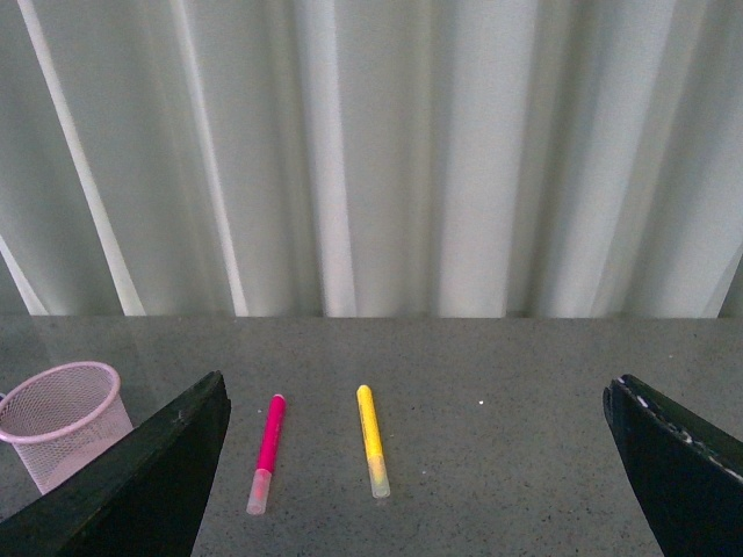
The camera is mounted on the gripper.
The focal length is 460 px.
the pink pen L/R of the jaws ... left
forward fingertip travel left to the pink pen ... 241 millimeters
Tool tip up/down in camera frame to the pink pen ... down
